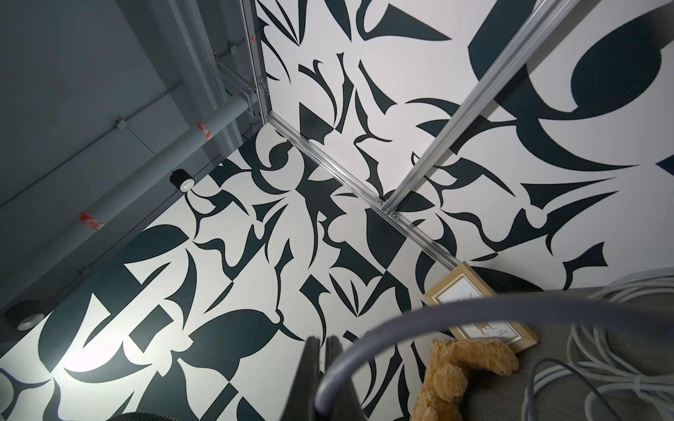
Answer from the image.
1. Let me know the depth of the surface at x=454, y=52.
36.8 cm.
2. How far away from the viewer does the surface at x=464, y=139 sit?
45.8 cm.
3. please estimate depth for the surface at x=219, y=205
74.5 cm.
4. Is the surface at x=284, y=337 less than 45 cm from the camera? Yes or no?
No.
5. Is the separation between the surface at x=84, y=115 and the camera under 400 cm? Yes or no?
Yes.
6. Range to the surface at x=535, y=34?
27.8 cm.
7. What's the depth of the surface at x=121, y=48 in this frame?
201.3 cm.
